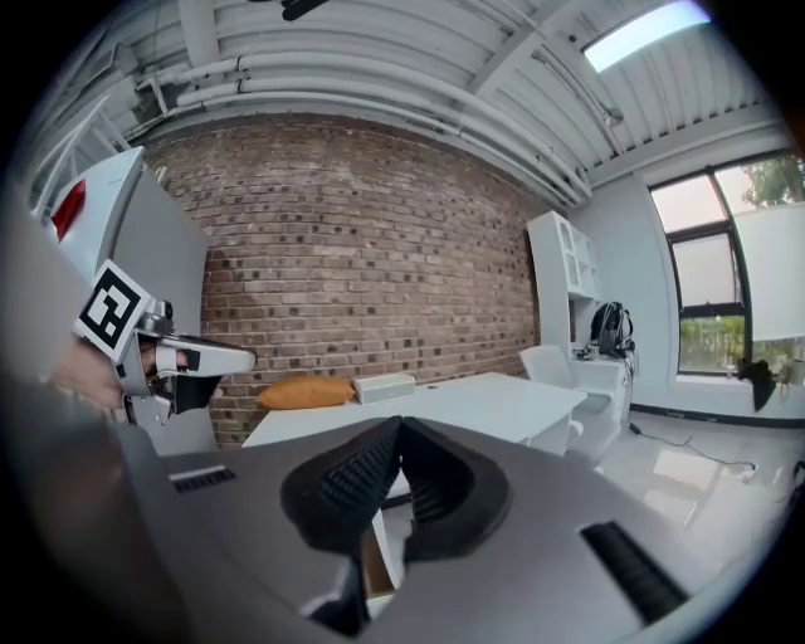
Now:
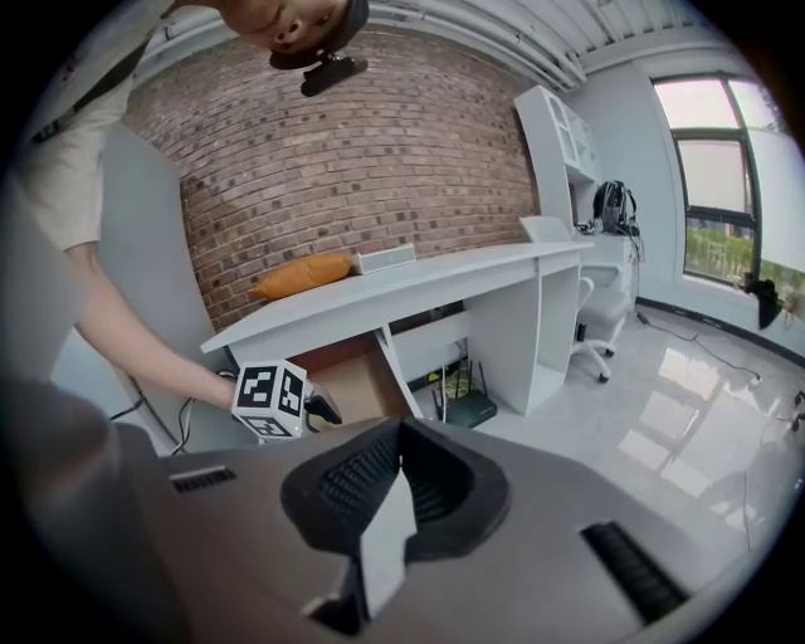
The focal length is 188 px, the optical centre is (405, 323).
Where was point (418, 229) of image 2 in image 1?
[422, 356]
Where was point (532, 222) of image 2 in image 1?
[531, 354]
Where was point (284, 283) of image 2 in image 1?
[286, 399]
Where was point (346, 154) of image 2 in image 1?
[368, 275]
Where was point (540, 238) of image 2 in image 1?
[536, 375]
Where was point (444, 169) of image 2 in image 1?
[455, 298]
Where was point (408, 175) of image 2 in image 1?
[421, 303]
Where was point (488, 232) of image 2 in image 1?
[488, 357]
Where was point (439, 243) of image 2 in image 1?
[440, 369]
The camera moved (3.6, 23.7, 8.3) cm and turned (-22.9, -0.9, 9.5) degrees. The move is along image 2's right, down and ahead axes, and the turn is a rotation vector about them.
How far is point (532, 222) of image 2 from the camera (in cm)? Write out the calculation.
In image 1: (531, 354)
Lens distortion: too large to triangulate
Depth by eye ≈ 88.4 cm
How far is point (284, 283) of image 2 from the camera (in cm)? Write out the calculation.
In image 1: (286, 399)
Lens distortion: too large to triangulate
Depth by eye ≈ 61.3 cm
